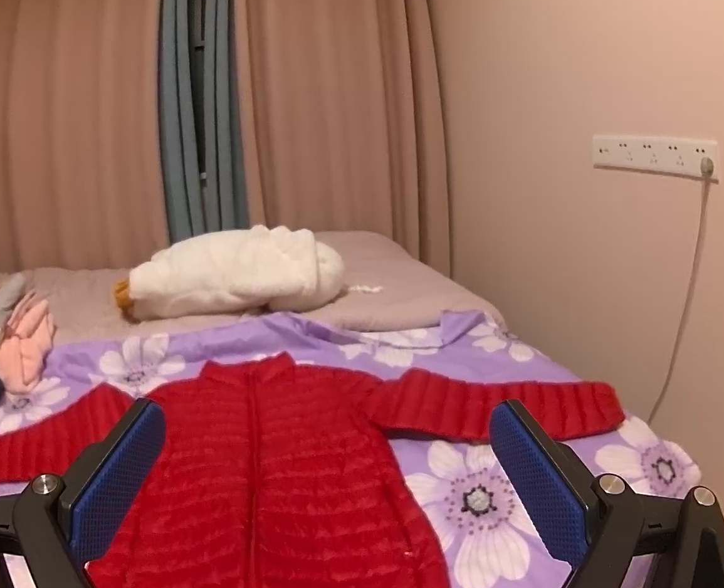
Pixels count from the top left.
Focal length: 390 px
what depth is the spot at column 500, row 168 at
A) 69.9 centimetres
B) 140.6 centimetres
B

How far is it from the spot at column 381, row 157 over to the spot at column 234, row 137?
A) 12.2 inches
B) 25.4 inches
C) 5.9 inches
B

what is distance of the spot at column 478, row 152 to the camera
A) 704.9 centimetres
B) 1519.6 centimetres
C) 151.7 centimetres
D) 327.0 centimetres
C

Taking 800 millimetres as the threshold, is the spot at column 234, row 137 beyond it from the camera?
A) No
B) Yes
B

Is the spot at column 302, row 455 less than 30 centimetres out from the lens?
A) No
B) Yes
A

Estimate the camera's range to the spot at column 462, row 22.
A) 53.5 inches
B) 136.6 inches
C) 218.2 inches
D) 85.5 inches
A

